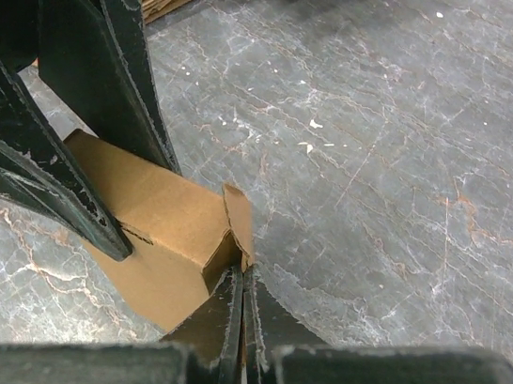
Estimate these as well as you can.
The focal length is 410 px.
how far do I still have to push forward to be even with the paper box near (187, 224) 0.005 meters
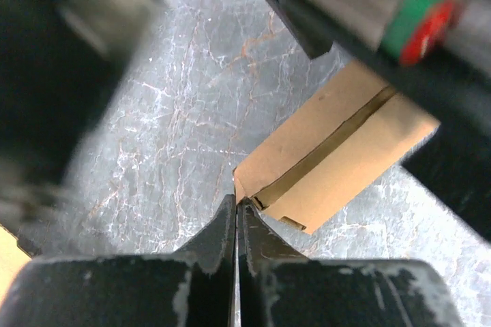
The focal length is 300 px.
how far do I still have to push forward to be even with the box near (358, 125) 0.010 meters
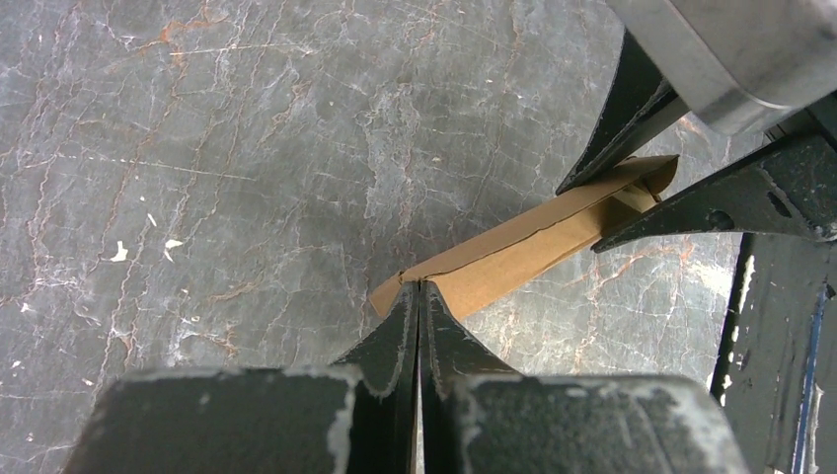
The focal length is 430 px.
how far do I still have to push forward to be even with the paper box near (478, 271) 0.016 meters
